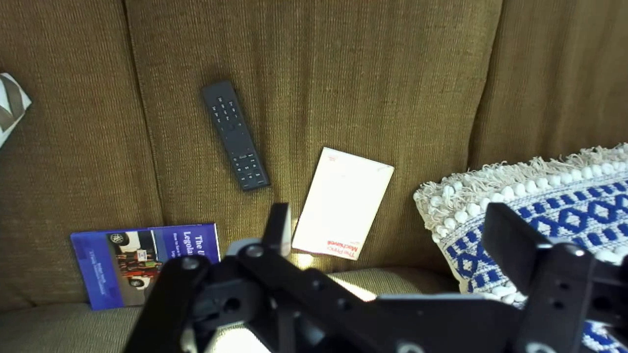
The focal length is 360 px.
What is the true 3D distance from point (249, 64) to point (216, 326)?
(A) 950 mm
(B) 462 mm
(B) 462 mm
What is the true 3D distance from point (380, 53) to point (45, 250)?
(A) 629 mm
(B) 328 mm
(A) 629 mm
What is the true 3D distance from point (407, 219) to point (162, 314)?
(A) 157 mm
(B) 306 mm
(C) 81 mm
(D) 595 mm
(D) 595 mm
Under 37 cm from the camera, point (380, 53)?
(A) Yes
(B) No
(B) No
